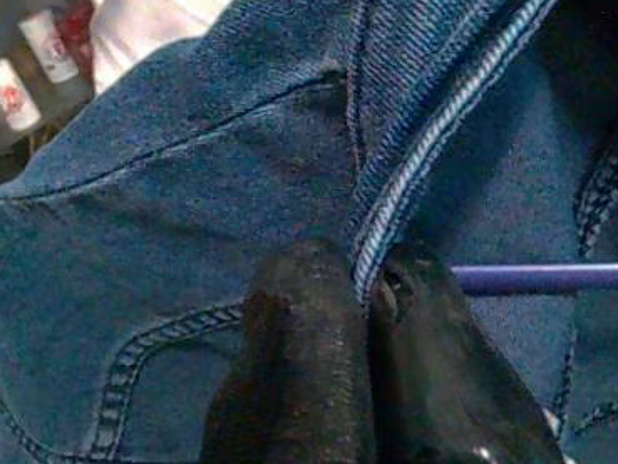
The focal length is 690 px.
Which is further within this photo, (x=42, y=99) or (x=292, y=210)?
(x=42, y=99)

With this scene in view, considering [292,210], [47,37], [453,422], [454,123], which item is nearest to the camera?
[453,422]

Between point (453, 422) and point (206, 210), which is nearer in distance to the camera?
point (453, 422)

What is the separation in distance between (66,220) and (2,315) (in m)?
0.033

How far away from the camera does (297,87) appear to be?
107 millimetres

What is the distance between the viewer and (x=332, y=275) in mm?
80

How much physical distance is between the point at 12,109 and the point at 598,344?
75.4 centimetres

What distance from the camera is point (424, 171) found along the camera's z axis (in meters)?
0.087

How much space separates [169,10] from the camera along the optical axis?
0.402 m

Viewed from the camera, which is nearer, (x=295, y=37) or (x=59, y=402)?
(x=295, y=37)

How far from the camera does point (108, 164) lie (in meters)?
0.124

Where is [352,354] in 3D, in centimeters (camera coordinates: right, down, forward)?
(0.4, 1.2, 6.9)

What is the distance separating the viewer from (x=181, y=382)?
5.64 inches

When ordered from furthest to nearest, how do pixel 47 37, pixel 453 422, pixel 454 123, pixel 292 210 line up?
pixel 47 37
pixel 292 210
pixel 454 123
pixel 453 422

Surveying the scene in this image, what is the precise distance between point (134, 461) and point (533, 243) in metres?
0.097

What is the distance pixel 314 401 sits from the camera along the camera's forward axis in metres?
0.063

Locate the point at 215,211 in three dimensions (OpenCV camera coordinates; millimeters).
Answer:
(-17, -4, 123)

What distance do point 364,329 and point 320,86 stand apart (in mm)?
45

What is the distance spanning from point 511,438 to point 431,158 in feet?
0.122

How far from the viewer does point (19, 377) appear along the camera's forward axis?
153mm

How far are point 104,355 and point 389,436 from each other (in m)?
0.095

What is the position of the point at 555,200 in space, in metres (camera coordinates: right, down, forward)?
(0.045, -0.006, 0.124)

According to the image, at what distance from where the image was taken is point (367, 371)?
70mm
